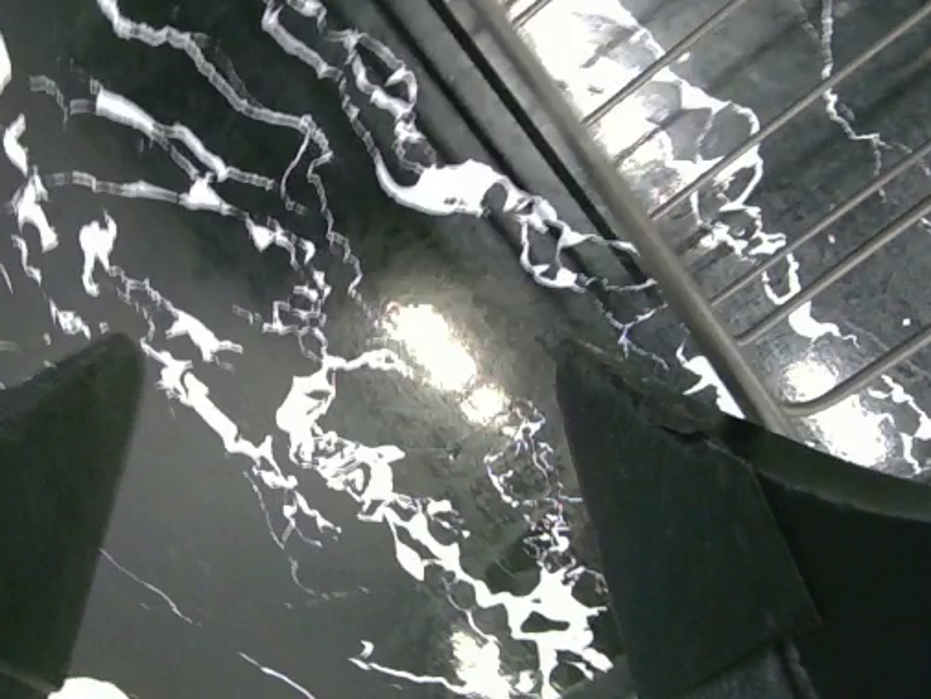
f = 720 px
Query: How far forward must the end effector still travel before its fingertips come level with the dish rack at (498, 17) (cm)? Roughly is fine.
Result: 9 cm.
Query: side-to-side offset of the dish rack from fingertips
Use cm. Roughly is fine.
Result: Right by 4 cm.
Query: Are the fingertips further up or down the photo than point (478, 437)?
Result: Up.
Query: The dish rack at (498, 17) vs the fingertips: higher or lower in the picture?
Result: Higher.
